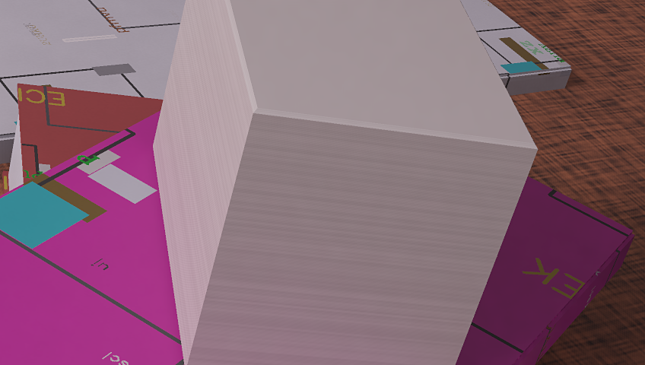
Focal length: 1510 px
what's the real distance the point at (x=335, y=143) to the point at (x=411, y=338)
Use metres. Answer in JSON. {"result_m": 0.056}
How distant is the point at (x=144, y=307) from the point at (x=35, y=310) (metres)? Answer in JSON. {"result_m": 0.025}
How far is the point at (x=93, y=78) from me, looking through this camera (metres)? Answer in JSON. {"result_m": 0.489}
